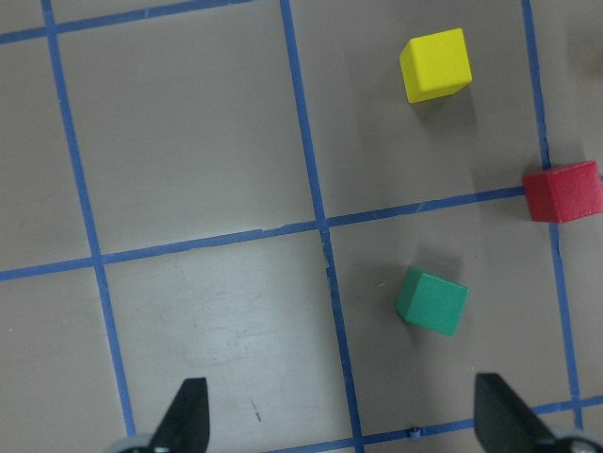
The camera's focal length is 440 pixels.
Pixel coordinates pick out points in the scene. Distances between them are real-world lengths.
(1) Let me check the distance from the spot at pixel (x=102, y=395) to the spot at pixel (x=539, y=399).
Solution: 47.2 cm
(2) From where this photo was taken, how far away is the spot at pixel (x=102, y=395)?
Solution: 46.8 cm
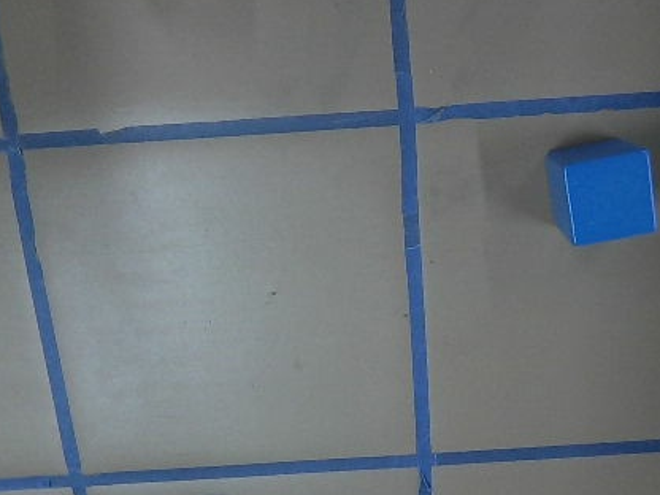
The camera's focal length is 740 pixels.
(3) Let me check the distance from the spot at pixel (x=602, y=132) to the spot at pixel (x=659, y=64).
Solution: 5.2 cm
(4) From where this photo was taken, how far away is the spot at pixel (x=602, y=330)?
Solution: 48.0 cm
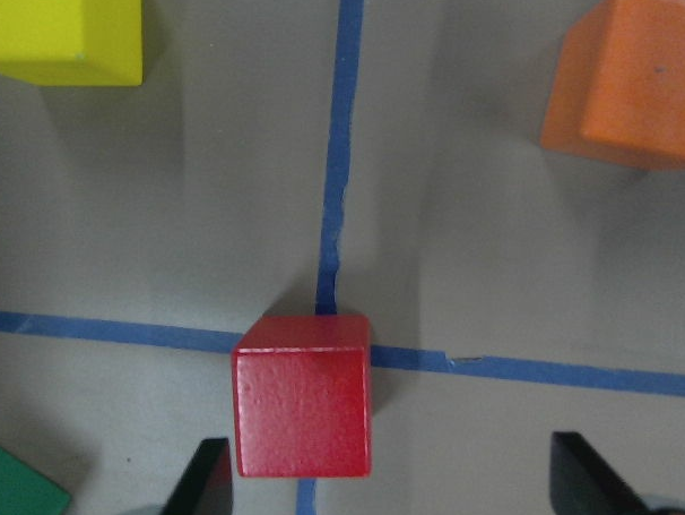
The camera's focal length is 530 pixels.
(5) Let me check the distance from the spot at pixel (x=365, y=159) to the spot at pixel (x=226, y=13).
Solution: 8.4 cm
(6) From where this photo was taken, how far away is the spot at pixel (x=226, y=13)?
Solution: 22.0 cm
